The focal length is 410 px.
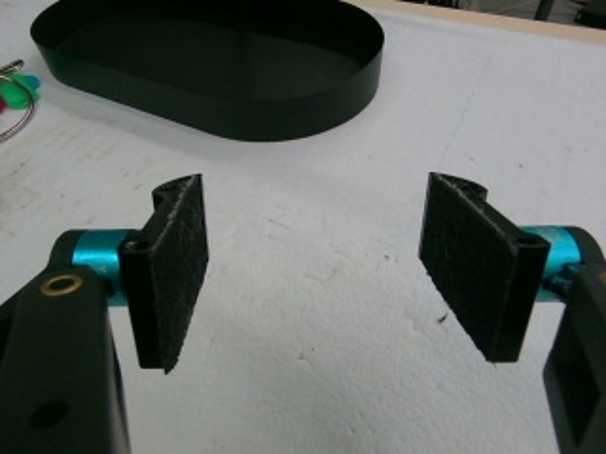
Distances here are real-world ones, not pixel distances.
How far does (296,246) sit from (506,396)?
0.10 m

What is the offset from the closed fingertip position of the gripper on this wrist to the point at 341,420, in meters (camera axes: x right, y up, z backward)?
(0.011, -0.063, -0.036)

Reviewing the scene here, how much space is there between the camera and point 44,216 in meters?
0.22

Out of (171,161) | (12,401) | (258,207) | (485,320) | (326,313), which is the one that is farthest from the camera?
(171,161)

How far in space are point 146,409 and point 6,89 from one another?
28.0 centimetres

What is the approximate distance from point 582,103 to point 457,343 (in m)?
0.20

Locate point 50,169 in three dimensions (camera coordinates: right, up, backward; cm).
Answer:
(-15.7, 3.6, -24.7)

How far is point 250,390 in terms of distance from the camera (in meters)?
0.16

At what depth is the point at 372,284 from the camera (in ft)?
0.61

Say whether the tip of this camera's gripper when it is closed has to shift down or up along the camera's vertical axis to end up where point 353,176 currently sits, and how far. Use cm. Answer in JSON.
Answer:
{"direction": "up", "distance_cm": 3.5}

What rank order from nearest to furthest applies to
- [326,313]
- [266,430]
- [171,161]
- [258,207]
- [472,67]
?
[266,430] < [326,313] < [258,207] < [171,161] < [472,67]

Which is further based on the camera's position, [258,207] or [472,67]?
[472,67]

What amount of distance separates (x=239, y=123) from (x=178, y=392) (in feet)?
0.51

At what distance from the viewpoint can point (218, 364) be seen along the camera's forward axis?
163 mm

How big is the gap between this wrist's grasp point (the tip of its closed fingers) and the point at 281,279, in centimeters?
8.0

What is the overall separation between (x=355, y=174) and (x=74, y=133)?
191 mm

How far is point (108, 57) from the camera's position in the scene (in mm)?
341

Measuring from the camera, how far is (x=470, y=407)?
151mm

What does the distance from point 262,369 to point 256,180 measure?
0.361ft

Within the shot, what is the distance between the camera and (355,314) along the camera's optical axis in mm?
176

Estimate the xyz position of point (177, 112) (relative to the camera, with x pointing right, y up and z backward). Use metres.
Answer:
(-0.083, 0.075, -0.265)

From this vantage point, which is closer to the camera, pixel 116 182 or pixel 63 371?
pixel 63 371

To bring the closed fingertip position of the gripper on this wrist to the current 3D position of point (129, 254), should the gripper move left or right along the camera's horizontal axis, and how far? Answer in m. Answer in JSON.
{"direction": "left", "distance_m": 0.034}

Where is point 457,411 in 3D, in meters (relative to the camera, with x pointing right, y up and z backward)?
(0.055, -0.066, -0.150)

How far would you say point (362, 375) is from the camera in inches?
6.27

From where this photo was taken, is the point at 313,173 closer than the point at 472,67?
Yes

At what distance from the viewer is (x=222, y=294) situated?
0.605ft
